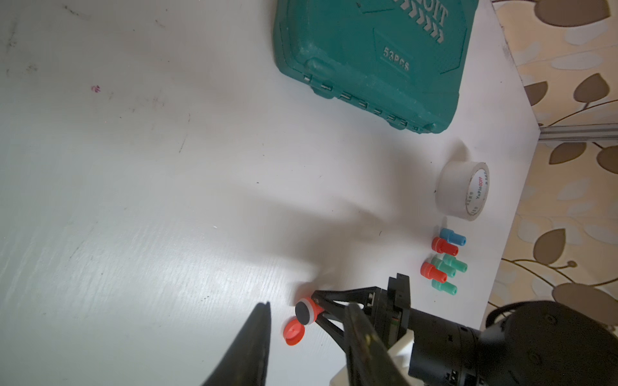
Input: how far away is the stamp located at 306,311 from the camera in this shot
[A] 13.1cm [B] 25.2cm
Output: B
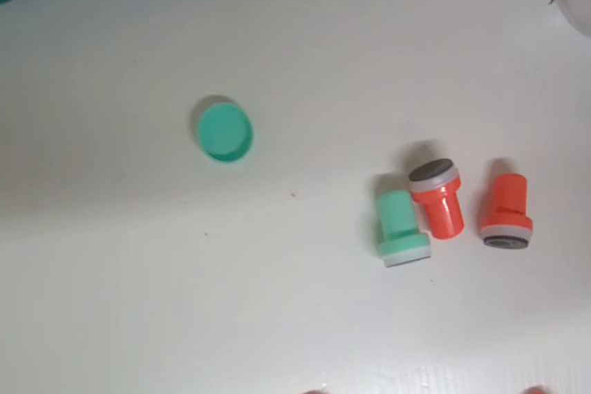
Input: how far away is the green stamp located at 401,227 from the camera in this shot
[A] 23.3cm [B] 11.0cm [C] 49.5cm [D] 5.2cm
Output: A
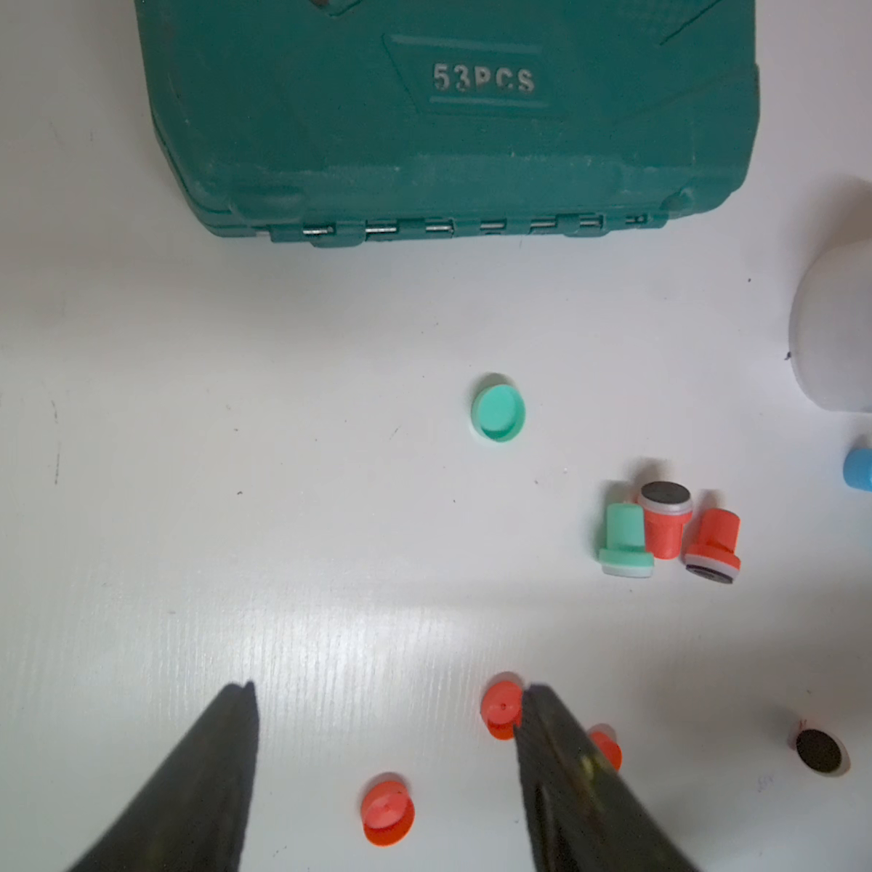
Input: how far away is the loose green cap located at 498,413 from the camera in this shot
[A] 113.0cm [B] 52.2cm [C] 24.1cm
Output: C
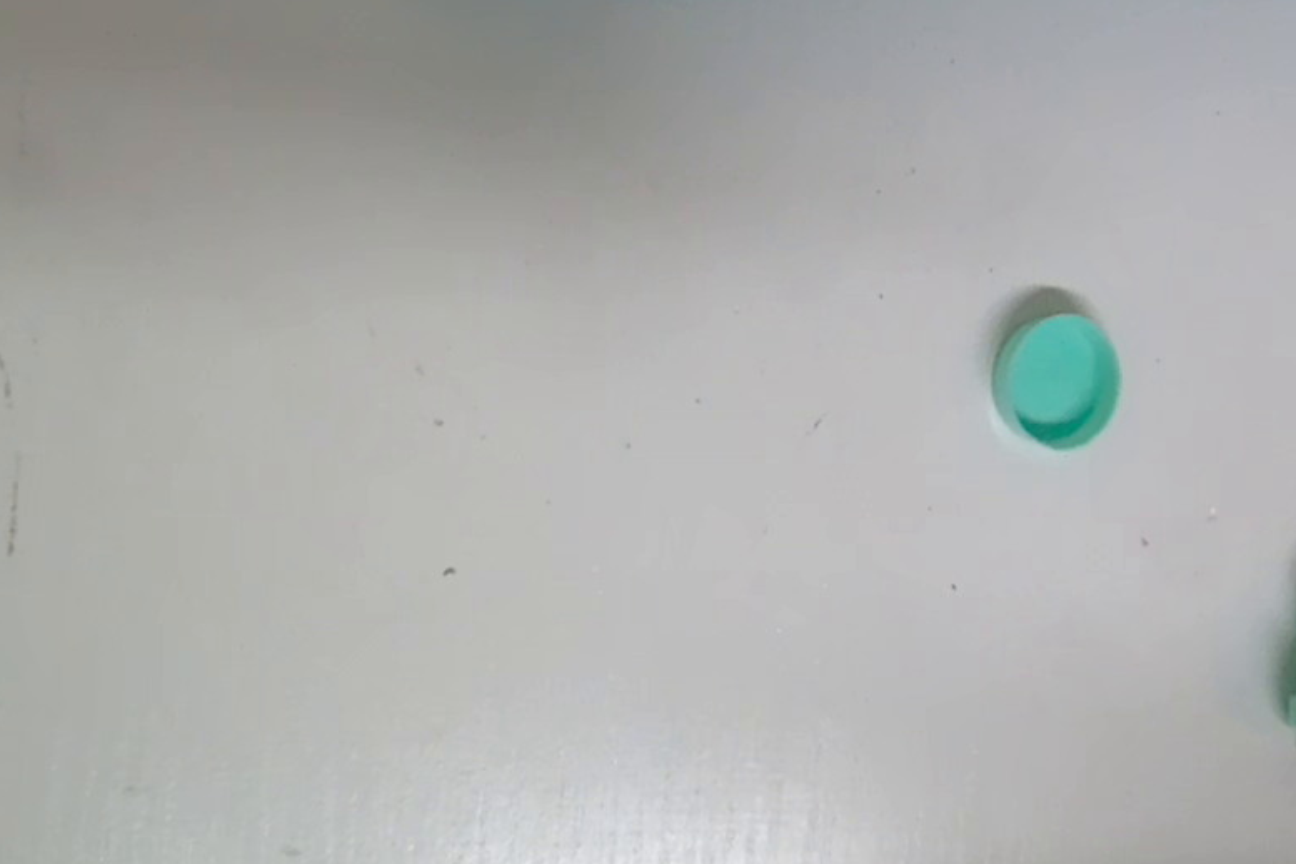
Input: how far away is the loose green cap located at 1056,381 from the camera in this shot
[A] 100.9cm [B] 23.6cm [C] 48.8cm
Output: B
